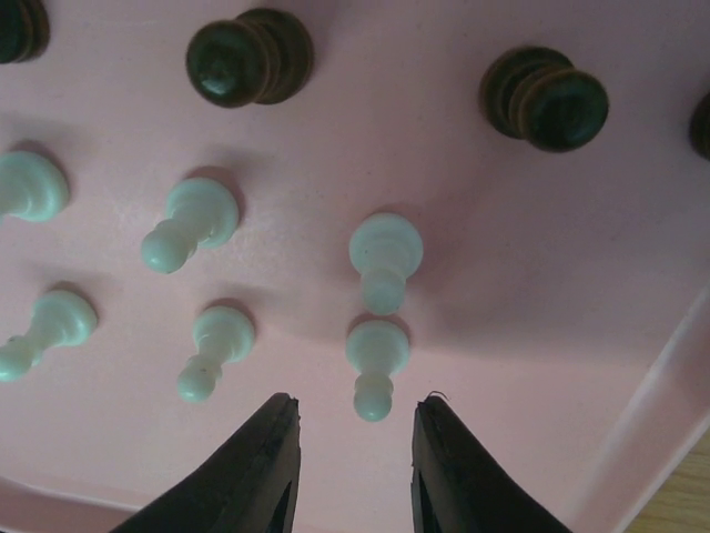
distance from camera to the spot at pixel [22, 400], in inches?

5.3 inches.

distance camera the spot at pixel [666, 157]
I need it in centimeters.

8.2 centimeters.

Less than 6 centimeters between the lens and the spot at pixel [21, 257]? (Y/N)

N

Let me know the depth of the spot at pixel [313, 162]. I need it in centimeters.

Somewhere near 8.9 centimeters.

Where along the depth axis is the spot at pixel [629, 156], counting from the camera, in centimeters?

Estimated at 8.2 centimeters.

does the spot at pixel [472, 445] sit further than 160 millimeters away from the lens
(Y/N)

N

